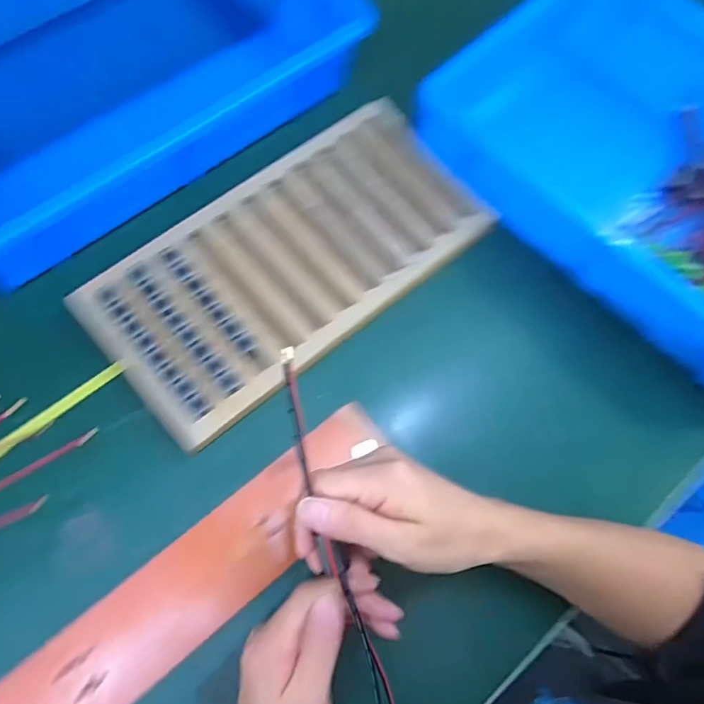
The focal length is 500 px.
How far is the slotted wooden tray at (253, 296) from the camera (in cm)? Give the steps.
Opposite edges: (127, 383), (429, 156)
Physical size ≈ 34.6 cm
Size in the image = √((429 - 127)² + (383 - 156)²) = 378 px
Distance from the camera = focal length · physical size / size in the image = 500 · 34.6 / 378 = 45.8 cm
